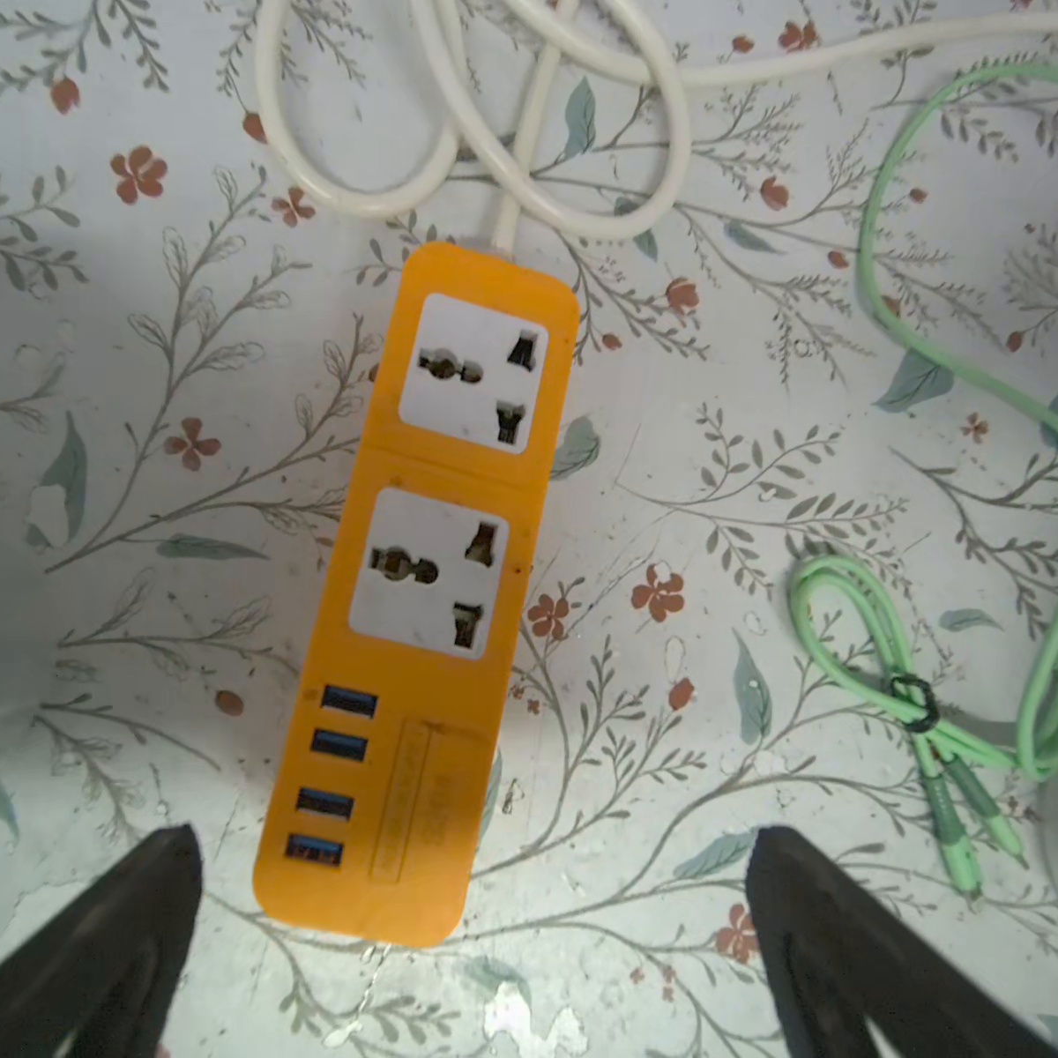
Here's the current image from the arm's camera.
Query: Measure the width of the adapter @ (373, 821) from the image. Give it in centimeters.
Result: 4.5 cm
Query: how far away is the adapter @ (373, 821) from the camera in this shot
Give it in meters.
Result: 0.131 m
